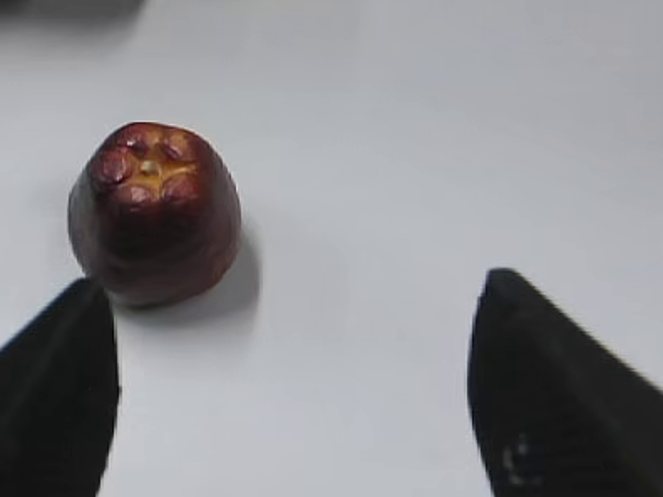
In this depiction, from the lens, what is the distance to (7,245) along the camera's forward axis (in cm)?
39.1

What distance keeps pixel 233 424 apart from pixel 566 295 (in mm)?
160

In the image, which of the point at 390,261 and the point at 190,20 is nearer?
the point at 390,261

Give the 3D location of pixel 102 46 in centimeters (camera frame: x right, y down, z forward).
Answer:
(-13.1, -11.6, 45.9)

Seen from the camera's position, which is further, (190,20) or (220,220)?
(190,20)

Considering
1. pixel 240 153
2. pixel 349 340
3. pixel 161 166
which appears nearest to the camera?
pixel 161 166

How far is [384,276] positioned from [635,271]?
0.115 metres

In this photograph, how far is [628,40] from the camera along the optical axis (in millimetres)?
470

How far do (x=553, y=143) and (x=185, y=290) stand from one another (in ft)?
0.682

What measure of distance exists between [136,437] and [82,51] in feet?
0.748

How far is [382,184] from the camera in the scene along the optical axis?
414 millimetres

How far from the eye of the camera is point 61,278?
38.6 centimetres

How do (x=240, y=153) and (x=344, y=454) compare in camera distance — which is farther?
(x=240, y=153)

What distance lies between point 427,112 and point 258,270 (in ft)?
0.430

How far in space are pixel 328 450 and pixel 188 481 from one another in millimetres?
57

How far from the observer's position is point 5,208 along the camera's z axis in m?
0.402

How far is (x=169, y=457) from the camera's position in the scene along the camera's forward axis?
34.2 centimetres

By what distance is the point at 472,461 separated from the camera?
34.7 centimetres

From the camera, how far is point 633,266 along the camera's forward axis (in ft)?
1.277

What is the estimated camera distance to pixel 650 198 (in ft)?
1.347

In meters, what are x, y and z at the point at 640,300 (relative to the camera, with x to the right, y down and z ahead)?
(0.139, 0.023, 0.380)

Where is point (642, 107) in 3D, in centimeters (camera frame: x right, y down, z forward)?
(16.6, -7.6, 44.2)

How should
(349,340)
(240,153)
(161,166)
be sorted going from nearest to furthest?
(161,166), (349,340), (240,153)
